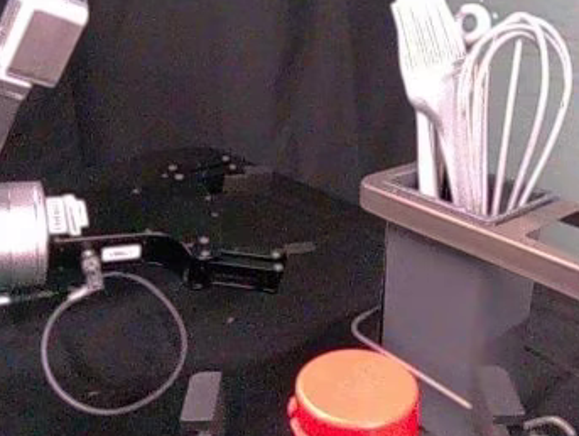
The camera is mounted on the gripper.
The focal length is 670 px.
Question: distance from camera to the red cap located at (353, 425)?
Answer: It's 0.147 metres away.

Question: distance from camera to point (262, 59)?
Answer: It's 0.867 metres away.

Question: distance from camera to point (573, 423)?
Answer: It's 0.405 metres away.

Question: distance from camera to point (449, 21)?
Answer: It's 0.288 metres away.

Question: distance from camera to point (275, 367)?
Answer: It's 0.452 metres away.

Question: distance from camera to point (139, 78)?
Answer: It's 0.810 metres away.

